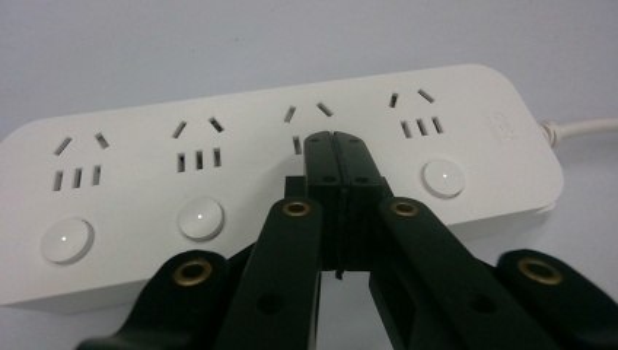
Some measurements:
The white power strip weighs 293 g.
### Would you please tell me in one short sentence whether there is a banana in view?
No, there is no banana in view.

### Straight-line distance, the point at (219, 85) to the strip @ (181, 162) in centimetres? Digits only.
7.0

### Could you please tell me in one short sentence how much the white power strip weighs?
The white power strip weighs 293 g.

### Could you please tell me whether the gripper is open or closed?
The gripper is closed.

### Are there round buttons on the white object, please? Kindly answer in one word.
Yes

